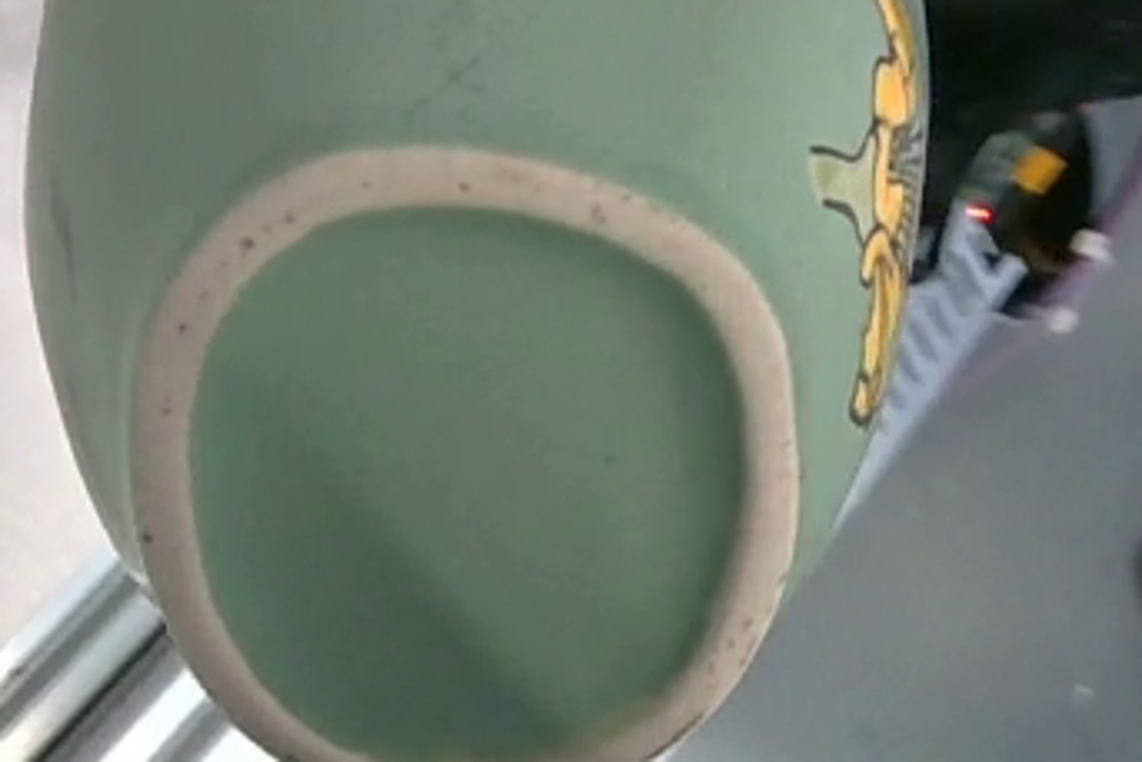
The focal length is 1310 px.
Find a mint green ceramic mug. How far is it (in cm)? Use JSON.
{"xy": [461, 231], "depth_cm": 7.2}
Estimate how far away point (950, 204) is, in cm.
40.7
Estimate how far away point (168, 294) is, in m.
0.074
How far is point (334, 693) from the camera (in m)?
0.089
